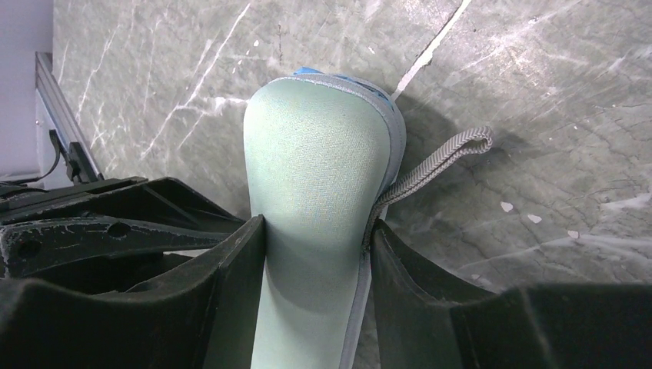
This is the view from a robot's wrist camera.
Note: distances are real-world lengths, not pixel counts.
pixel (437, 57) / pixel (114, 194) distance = 0.180 m.
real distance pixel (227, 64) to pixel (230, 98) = 0.023 m.
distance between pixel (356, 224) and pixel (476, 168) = 0.058 m.
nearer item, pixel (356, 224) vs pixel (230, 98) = Pixel (356, 224).
